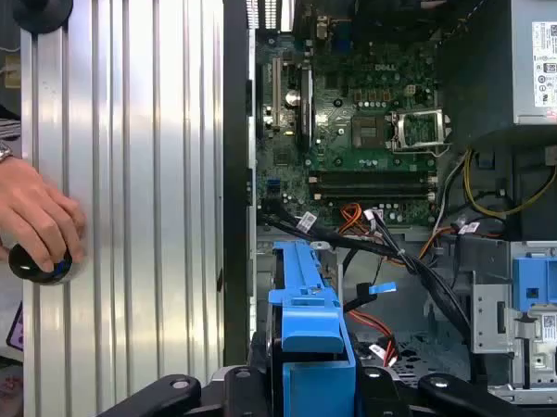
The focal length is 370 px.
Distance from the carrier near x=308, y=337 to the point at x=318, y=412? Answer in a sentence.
A straight line from the point at x=318, y=412 to the carrier near x=308, y=337 would be 2.1 centimeters long.

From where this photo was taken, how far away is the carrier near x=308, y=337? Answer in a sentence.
The estimated depth of the carrier near x=308, y=337 from the camera is 10.8 centimeters.

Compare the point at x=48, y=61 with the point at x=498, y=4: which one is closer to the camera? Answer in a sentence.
In the comparison between the point at x=48, y=61 and the point at x=498, y=4, the closer to the camera is the point at x=498, y=4.

